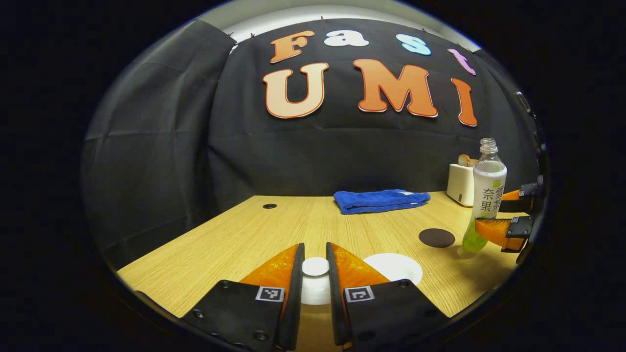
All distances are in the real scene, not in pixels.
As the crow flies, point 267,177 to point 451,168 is 917 millimetres.
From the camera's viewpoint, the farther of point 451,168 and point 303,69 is point 303,69.
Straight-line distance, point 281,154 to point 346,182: 345 millimetres.
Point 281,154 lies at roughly 743 millimetres from the camera.
